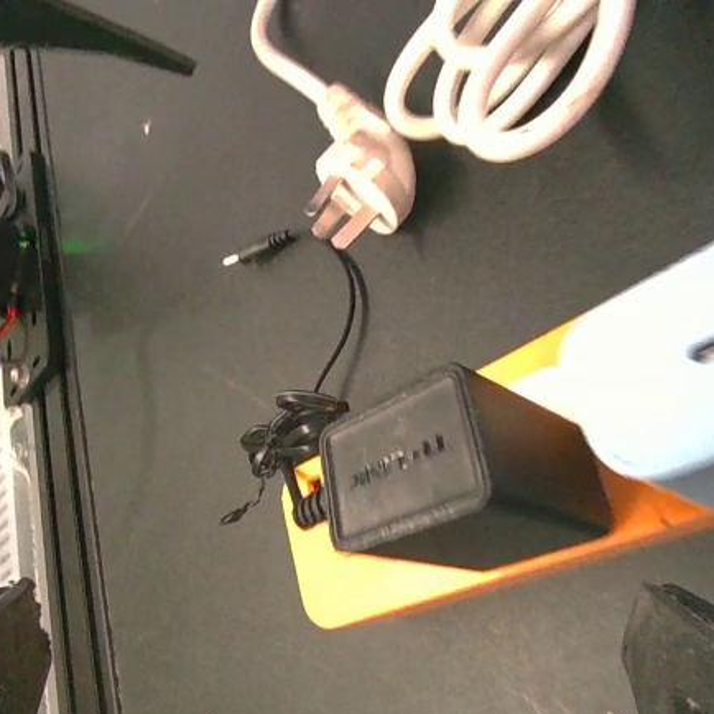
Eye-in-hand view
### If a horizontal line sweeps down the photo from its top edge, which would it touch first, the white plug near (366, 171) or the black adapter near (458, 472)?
the white plug

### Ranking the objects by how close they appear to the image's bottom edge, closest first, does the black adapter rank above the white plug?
yes

